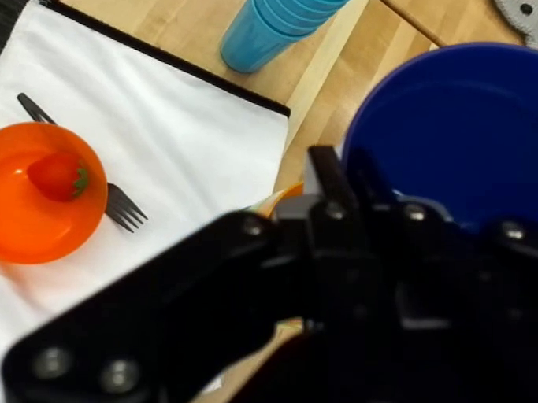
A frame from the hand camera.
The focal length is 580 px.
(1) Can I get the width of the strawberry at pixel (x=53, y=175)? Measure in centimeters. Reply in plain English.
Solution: Measured across, the strawberry at pixel (x=53, y=175) comes to 4.2 cm.
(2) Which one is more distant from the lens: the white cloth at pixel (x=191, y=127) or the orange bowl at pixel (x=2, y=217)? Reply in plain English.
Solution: As for the white cloth at pixel (x=191, y=127) and the orange bowl at pixel (x=2, y=217), the farther away is the white cloth.
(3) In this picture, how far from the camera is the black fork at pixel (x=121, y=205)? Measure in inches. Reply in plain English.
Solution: The distance from the camera to the black fork at pixel (x=121, y=205) is 21.4 in.
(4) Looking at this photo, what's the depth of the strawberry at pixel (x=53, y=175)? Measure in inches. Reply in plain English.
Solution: In this image, the depth of the strawberry at pixel (x=53, y=175) is roughly 19.5 in.
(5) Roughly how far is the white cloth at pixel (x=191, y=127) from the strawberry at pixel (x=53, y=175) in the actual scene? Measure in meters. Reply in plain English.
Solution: The 3D distance between the white cloth at pixel (x=191, y=127) and the strawberry at pixel (x=53, y=175) comes to 0.156 m.
